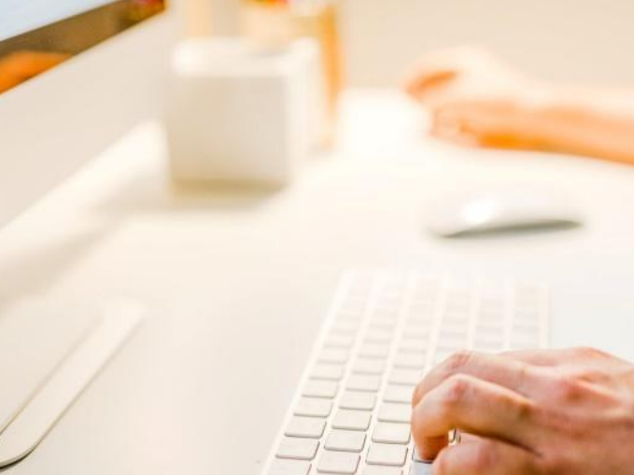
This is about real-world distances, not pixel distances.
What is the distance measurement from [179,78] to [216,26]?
59cm

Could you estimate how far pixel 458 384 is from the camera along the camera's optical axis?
44cm

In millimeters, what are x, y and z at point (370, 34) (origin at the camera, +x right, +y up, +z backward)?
(78, 295, -1447)

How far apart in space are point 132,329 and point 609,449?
0.32m

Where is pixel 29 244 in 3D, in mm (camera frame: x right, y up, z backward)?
(-218, -6, -784)

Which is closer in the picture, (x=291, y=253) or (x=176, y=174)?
(x=291, y=253)

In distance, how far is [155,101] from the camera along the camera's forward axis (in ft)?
2.73

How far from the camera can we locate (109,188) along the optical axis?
2.99 ft

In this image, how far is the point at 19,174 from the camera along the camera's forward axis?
0.59m

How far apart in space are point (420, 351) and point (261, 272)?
191 millimetres

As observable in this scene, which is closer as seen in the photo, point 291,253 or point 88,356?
point 88,356

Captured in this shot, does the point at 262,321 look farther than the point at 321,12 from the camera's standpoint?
No

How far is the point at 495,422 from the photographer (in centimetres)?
43

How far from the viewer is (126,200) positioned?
34.6 inches

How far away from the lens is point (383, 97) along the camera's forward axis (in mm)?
1247

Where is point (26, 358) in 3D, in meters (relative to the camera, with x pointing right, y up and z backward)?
(-0.16, -0.07, -0.57)

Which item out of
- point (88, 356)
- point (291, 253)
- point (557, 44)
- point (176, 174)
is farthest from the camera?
point (557, 44)

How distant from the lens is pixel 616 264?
27.9 inches

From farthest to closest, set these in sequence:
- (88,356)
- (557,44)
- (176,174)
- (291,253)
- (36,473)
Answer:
(557,44)
(176,174)
(291,253)
(88,356)
(36,473)

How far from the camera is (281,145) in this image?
891 millimetres

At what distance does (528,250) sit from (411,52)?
2.51ft

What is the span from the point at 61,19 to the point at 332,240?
255mm

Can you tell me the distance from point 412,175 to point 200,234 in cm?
24
